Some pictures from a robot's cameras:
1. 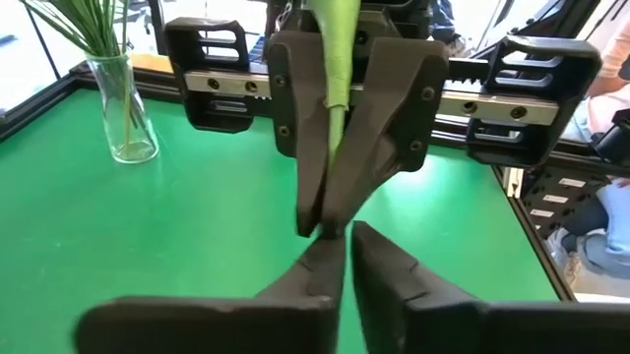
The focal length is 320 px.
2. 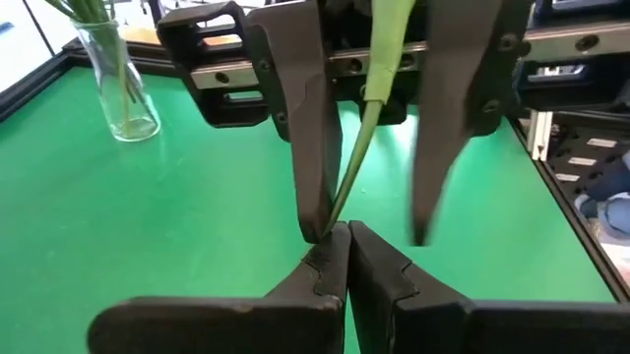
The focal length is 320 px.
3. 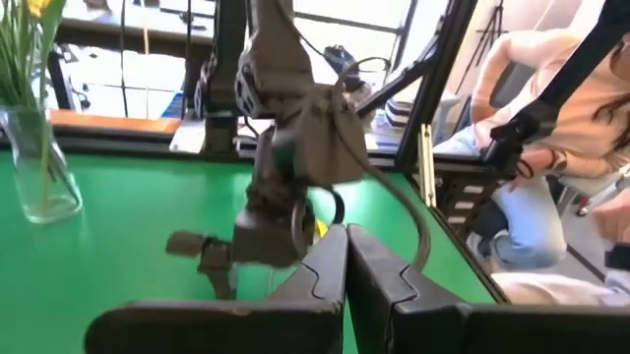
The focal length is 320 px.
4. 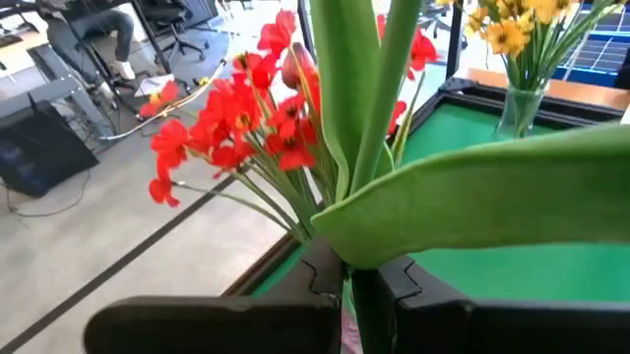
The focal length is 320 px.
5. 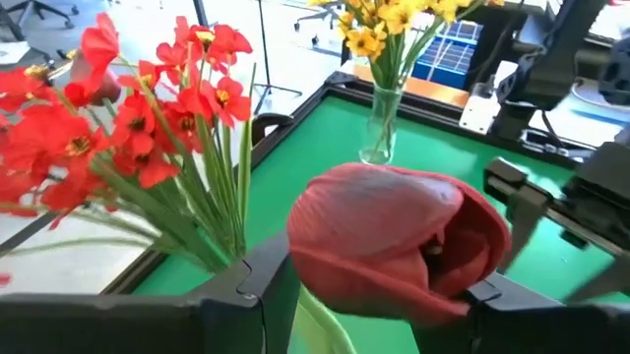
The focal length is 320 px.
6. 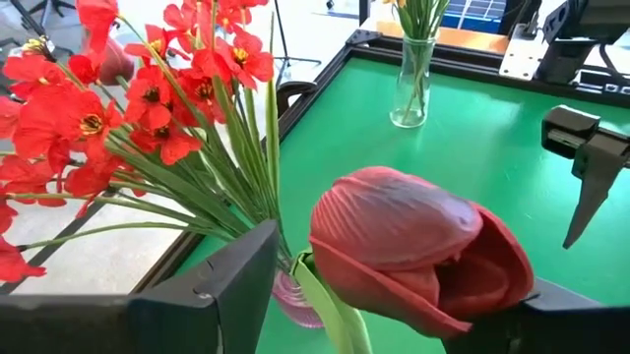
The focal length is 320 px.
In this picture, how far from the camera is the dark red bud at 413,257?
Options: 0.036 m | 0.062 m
0.062 m
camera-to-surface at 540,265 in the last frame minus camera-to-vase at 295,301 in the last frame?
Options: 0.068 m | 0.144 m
0.068 m
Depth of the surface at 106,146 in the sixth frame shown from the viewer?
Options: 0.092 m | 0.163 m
0.163 m
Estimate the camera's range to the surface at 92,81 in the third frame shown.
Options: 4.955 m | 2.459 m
2.459 m
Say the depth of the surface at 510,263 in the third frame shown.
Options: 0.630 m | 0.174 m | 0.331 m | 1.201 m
1.201 m
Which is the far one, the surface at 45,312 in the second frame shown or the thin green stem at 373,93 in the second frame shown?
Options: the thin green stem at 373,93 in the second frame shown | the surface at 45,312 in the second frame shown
the surface at 45,312 in the second frame shown
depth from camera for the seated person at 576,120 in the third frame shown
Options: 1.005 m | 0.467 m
1.005 m
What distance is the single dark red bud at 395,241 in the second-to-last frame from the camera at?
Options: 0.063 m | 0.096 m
0.063 m
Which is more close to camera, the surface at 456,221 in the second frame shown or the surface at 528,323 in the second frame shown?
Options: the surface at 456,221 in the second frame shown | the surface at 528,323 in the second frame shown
the surface at 528,323 in the second frame shown
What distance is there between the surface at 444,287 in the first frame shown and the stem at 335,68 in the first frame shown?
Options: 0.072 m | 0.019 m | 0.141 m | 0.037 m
0.072 m
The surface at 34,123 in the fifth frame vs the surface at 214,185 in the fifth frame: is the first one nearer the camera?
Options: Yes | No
Yes
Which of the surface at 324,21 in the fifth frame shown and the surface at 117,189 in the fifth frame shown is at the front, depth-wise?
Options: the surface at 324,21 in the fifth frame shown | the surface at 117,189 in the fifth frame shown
the surface at 117,189 in the fifth frame shown
